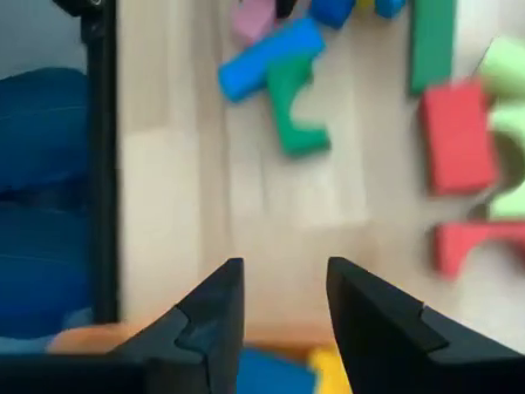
Input: Which direction, left or right in the image, do you nudge the pink block near x=257, y=18 to move it nearer the red block near x=464, y=171?
Output: Right
Input: If a spotlight crossed the photo starting at the left edge, would it light the red block near x=464, y=171 before or after lighting the centre?
Output: After
Input: Would a left-to-right scan of this photo reach the pink block near x=257, y=18 before the green block near x=434, y=24?
Output: Yes
